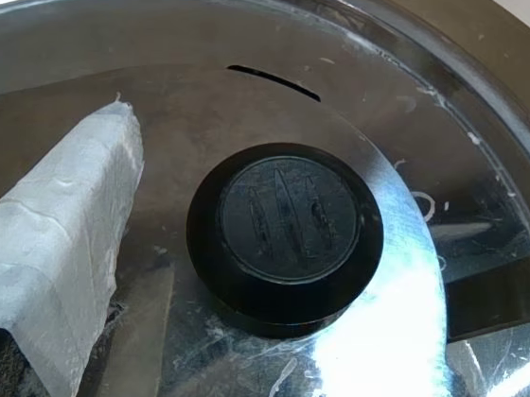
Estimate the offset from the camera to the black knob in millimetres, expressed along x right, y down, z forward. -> -8, 17, 137
